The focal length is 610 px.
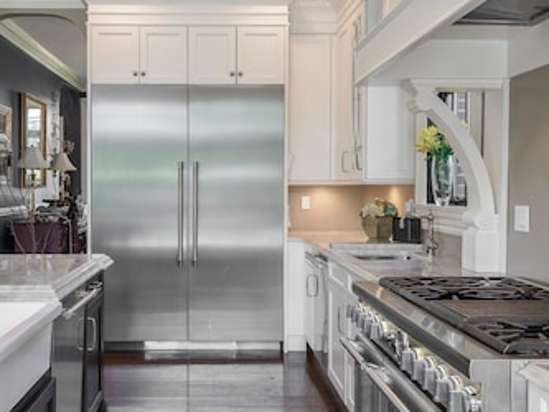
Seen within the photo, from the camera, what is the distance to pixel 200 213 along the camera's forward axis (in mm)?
4419

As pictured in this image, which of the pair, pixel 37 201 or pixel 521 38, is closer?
pixel 521 38

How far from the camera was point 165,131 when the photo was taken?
14.3 ft

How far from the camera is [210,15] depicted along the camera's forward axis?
14.4 ft

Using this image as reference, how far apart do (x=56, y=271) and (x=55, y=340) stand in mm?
437

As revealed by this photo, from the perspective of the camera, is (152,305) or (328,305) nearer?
(328,305)

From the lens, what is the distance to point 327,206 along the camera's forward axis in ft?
16.2

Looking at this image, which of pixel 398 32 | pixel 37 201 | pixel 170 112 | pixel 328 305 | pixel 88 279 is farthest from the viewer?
pixel 37 201

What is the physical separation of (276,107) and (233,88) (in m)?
0.35

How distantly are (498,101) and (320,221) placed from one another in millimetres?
2435

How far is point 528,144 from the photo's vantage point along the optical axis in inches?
98.8

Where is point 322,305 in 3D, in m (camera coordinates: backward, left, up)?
(-3.97, -0.30, -0.64)

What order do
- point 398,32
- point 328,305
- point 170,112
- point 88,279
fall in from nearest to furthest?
point 398,32
point 88,279
point 328,305
point 170,112

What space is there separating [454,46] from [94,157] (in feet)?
8.95

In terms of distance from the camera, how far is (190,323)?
176 inches

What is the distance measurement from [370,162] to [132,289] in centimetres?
193

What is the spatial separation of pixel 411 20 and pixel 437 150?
1503mm

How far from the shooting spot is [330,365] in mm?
3639

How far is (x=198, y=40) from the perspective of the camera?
14.4ft

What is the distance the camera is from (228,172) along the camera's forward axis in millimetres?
4417

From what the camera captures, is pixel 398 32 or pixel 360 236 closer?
pixel 398 32

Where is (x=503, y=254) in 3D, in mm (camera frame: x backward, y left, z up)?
(-2714, -978, -205)

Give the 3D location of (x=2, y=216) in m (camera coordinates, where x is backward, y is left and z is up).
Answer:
(-5.90, 2.74, -0.11)
